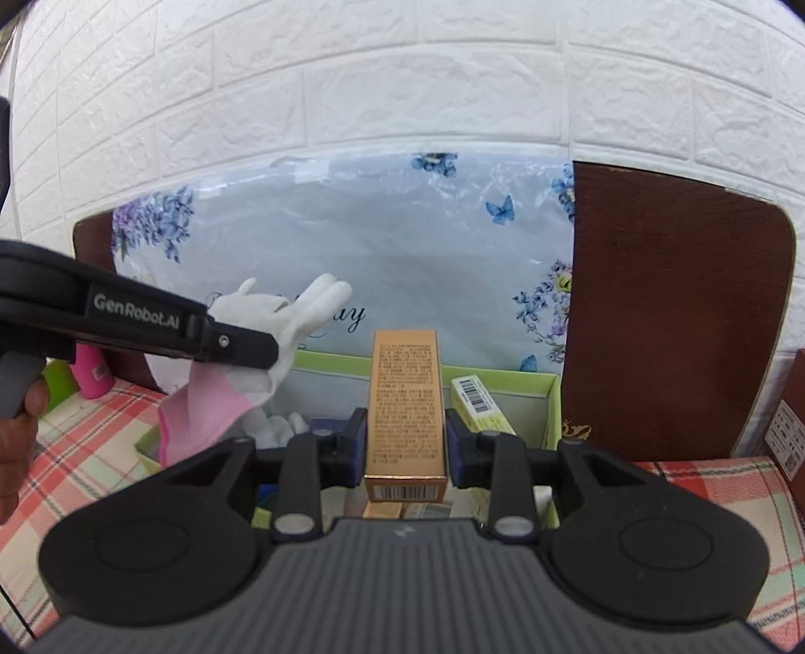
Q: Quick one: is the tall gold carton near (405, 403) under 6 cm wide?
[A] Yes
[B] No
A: [A]
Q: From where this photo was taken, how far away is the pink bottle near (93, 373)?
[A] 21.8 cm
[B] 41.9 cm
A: [B]
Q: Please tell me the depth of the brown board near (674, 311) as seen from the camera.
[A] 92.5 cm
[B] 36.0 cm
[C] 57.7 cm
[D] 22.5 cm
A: [D]
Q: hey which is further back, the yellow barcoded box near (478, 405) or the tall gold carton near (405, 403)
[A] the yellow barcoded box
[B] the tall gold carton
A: [A]
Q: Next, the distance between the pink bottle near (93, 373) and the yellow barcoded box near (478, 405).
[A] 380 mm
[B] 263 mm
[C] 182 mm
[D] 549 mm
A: [D]
